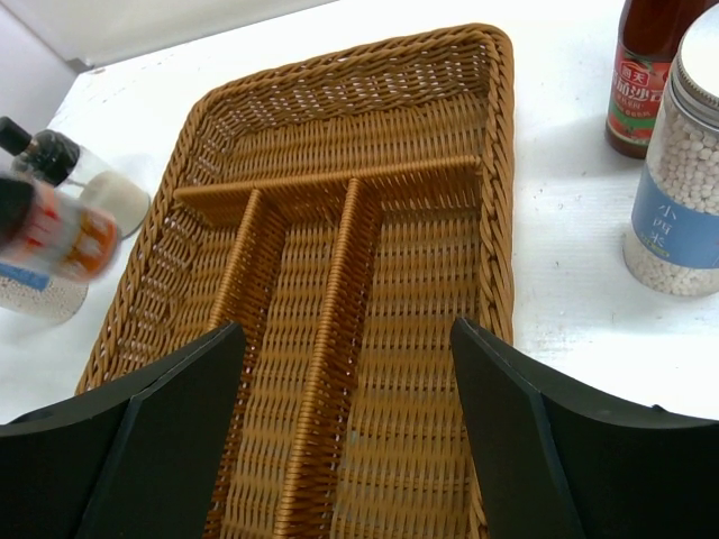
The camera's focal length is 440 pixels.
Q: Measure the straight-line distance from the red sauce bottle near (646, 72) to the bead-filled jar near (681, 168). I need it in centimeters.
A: 9.5 centimeters
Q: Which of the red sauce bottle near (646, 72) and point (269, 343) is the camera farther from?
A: point (269, 343)
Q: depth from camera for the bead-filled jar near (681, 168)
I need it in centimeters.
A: 17.5 centimeters
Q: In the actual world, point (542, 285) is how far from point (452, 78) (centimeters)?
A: 18.4 centimeters
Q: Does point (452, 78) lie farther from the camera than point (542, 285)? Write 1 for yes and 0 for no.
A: 1
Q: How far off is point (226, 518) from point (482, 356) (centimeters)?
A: 25.2 centimeters
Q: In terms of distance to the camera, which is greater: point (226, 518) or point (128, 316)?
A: point (128, 316)
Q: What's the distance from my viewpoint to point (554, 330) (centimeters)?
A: 26.9 centimeters
